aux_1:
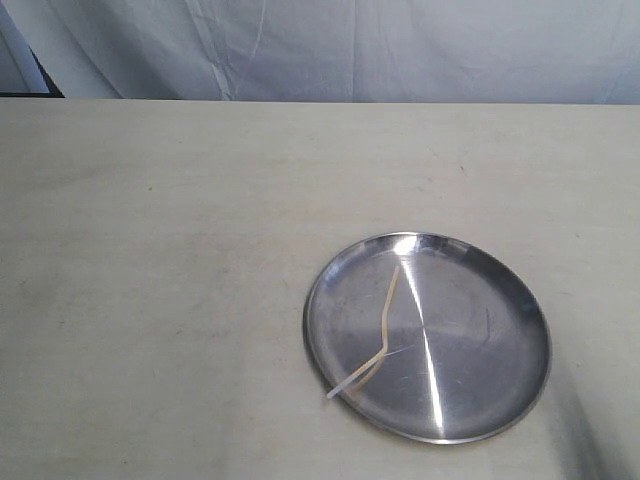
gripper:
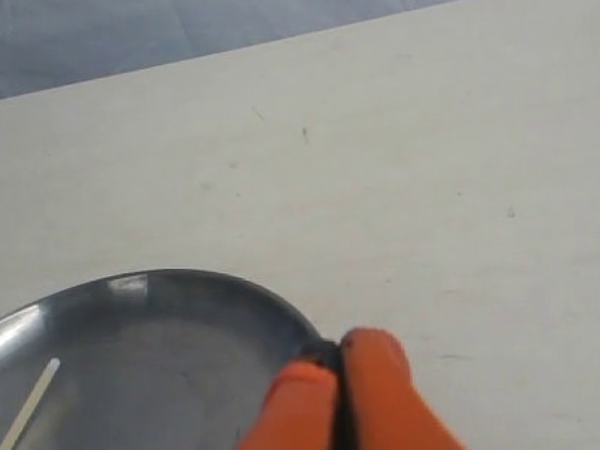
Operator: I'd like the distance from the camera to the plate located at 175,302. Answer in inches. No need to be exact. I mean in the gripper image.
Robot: 16 inches.
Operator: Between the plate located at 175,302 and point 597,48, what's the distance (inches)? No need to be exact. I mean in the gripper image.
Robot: 14 inches.
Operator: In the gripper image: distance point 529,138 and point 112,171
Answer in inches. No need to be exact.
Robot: 12 inches.
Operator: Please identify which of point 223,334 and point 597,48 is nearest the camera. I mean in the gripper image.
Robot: Point 223,334.
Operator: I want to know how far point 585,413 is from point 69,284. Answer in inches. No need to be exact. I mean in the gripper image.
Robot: 12 inches.
